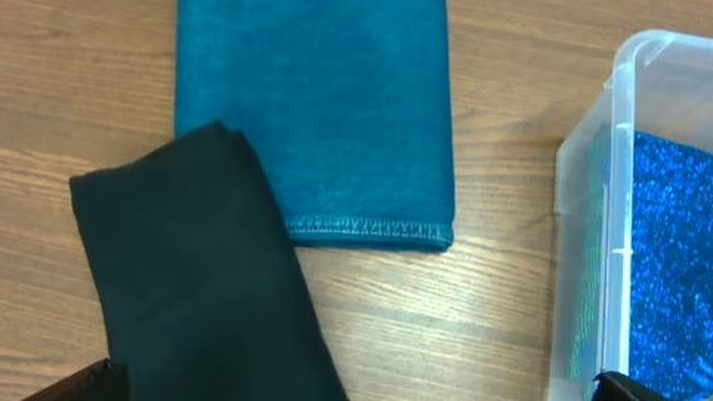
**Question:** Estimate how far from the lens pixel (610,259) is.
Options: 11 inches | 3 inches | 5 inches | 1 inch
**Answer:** 11 inches

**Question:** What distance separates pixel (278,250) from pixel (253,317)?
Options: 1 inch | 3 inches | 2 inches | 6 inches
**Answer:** 2 inches

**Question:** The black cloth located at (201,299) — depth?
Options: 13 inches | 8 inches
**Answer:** 13 inches

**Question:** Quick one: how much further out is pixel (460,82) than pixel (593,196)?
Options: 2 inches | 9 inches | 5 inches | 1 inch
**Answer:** 5 inches

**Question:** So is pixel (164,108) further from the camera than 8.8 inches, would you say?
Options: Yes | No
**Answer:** Yes

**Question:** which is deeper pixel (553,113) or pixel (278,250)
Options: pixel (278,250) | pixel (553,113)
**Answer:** pixel (553,113)

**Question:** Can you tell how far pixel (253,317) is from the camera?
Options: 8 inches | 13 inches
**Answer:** 13 inches

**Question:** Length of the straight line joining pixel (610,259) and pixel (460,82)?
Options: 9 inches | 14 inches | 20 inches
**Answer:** 9 inches

